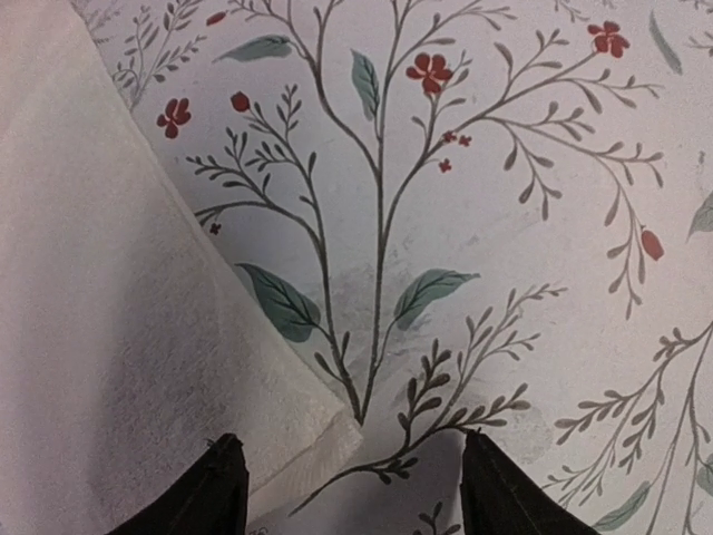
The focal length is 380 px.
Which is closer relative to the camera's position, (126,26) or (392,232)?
(392,232)

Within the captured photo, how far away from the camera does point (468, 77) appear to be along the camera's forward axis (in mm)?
110

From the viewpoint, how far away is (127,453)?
0.12 m

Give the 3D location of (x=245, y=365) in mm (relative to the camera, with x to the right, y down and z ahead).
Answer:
(-34, 32, 114)

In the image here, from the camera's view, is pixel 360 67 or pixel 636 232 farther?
pixel 360 67

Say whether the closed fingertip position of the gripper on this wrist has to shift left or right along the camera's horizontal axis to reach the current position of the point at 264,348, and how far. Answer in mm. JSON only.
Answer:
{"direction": "left", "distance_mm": 28}

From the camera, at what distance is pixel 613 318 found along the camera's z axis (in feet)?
0.31

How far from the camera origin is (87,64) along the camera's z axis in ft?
0.47

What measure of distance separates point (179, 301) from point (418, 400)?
8.4cm

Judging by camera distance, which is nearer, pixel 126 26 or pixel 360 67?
pixel 360 67

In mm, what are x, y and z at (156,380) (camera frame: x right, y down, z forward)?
(-70, 42, 119)

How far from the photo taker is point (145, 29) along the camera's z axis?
0.456 ft

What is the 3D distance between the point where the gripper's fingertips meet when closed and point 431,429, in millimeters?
25

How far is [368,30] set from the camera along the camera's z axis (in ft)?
0.39

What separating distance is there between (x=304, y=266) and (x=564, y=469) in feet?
0.34

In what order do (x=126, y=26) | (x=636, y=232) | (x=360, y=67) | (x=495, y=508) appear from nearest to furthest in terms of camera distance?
1. (x=495, y=508)
2. (x=636, y=232)
3. (x=360, y=67)
4. (x=126, y=26)

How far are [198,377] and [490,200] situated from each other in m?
0.11

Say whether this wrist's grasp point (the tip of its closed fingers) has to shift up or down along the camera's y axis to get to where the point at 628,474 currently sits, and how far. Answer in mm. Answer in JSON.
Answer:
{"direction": "down", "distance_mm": 18}

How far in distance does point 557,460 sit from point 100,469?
176 mm

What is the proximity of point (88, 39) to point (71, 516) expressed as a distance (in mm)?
250

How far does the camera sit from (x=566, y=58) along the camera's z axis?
0.344 ft

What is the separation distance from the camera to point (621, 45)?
101 millimetres

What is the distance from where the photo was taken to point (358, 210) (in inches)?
4.42

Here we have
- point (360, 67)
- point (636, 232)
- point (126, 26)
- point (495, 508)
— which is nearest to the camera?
point (495, 508)

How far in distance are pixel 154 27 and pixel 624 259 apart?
0.21 m

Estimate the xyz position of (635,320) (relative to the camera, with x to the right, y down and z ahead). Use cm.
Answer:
(8.7, 1.8, 9.4)

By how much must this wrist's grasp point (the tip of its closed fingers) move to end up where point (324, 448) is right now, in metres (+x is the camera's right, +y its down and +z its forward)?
(-0.009, 0.005, 0.014)
